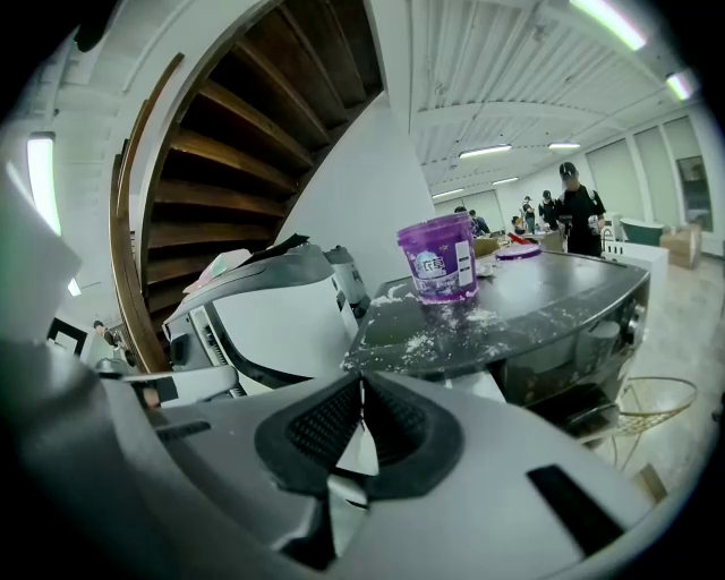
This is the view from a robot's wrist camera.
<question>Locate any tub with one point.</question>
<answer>x=440, y=258</answer>
